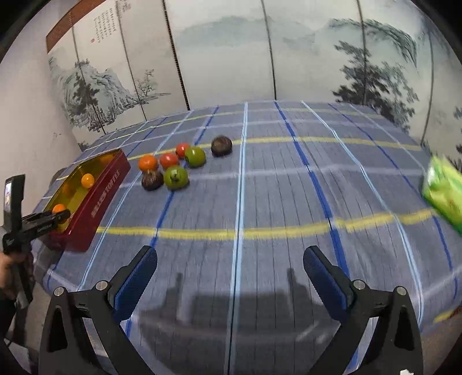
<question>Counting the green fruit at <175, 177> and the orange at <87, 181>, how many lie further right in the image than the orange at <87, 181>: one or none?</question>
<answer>one</answer>
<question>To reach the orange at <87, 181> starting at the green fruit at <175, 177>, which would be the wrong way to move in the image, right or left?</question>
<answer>right</answer>
